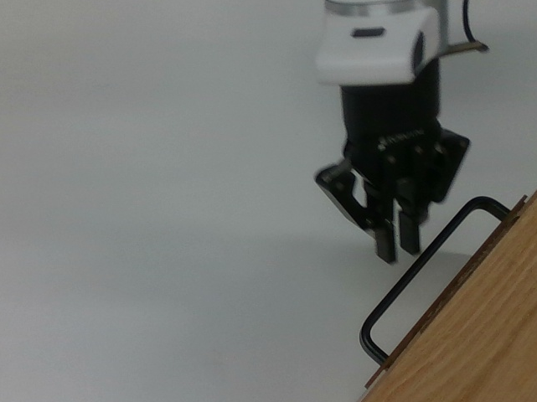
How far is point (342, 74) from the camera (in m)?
0.49
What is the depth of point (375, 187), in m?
0.59
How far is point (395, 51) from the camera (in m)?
0.47
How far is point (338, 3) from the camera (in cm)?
52.0
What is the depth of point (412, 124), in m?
0.55
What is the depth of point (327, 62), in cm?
48.9
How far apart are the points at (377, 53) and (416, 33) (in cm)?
3.6
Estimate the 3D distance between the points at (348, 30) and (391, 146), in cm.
11.7
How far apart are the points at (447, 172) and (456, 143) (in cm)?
2.4
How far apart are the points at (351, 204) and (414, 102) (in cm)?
9.5
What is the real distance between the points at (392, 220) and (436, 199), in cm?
4.4
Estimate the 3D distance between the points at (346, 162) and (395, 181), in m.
0.04
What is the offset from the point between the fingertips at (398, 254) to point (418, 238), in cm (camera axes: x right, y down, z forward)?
1.4, -1.5, -1.3
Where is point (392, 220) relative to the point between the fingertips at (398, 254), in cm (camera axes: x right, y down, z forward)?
-1.1, -3.0, -3.3
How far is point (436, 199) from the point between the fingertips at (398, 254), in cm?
5.9
